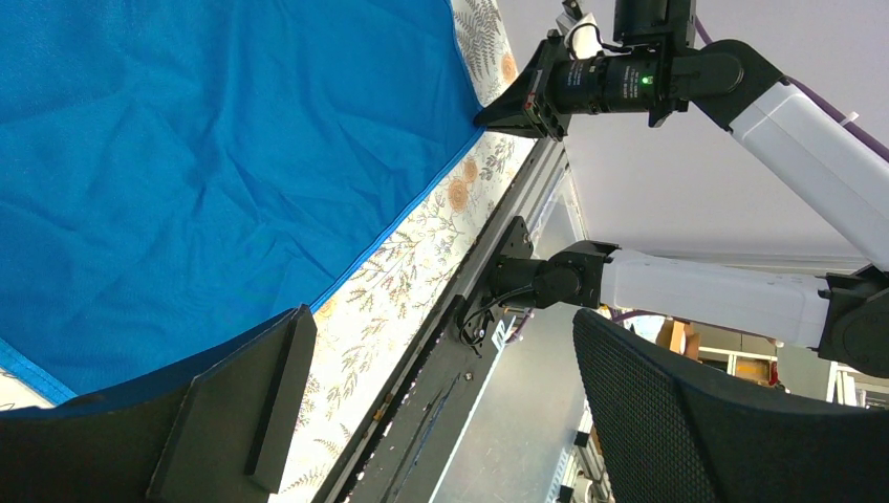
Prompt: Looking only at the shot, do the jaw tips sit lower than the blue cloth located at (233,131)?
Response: Yes.

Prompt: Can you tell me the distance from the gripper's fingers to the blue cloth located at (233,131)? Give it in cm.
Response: Roughly 23.6cm.

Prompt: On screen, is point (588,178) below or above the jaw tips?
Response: Above.

